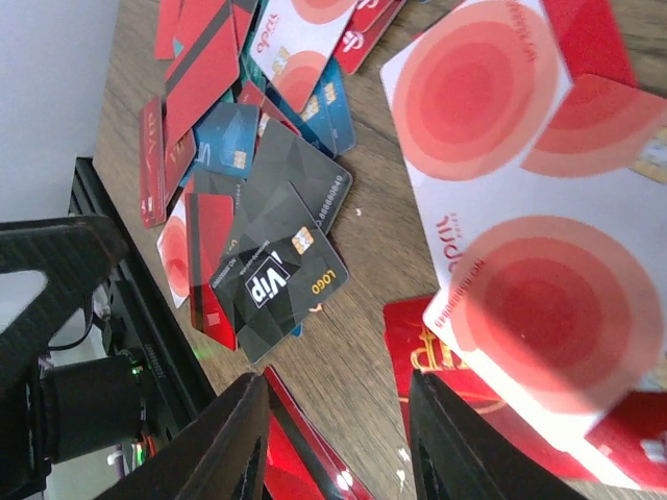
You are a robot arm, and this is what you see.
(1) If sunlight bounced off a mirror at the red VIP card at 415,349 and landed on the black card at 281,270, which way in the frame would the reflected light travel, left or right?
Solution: left
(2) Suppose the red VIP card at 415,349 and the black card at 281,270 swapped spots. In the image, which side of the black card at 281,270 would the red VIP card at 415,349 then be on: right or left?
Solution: left
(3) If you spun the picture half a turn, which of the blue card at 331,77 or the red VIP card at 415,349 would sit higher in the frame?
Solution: the red VIP card
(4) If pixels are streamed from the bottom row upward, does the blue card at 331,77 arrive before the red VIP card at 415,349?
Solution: no
